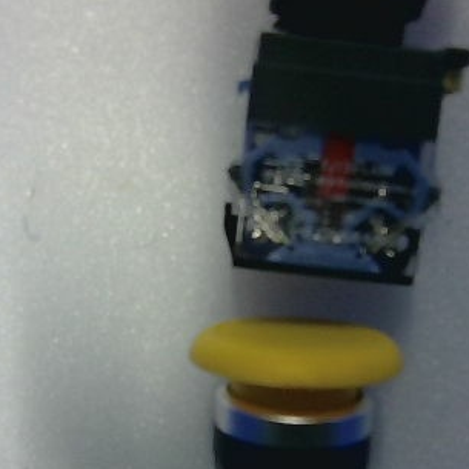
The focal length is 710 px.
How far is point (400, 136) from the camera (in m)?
0.123
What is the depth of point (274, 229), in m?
0.126
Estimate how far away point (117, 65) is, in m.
0.159
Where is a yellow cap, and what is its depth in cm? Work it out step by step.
Location: (268, 352)
Edges: (191, 350), (400, 358)
Size in the image = √((400 − 191)² + (358 − 350)²) = 209 px
Real size ≈ 4.2 cm
Depth = focal length × real size / size in the image = 710 × 4.2 / 209 = 14.3 cm
